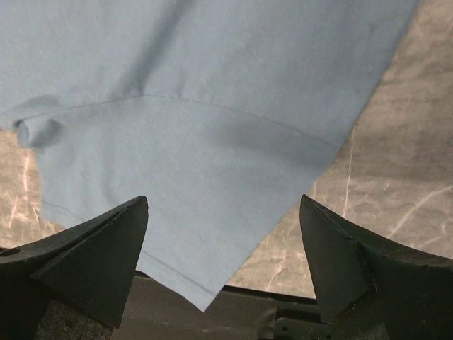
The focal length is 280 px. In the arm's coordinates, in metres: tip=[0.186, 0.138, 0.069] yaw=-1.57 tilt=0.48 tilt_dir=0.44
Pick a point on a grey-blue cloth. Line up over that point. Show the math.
Grey-blue cloth: pixel (209, 108)
Spot straight below the gripper: (243, 158)
Error right in the image ≈ -0.024 m
Error up in the image ≈ 0.036 m
Image right, in the arm's axes = (cos(yaw), sin(yaw)) = (cos(-1.57), sin(-1.57)) = (0.001, -1.000)
Image up, in the arm's axes = (-sin(yaw), cos(yaw)) = (1.000, 0.001)
Move = error right × image right + error up × image up = -0.024 × (0.001, -1.000) + 0.036 × (1.000, 0.001) = (0.036, 0.024) m
Goal = tip + move = (0.186, 0.138) + (0.036, 0.024) = (0.222, 0.162) m
Distance to move = √(0.036² + 0.024²) = 0.043 m
Already lined up (within 0.02 m)? 0.043 ≥ 0.02, so no
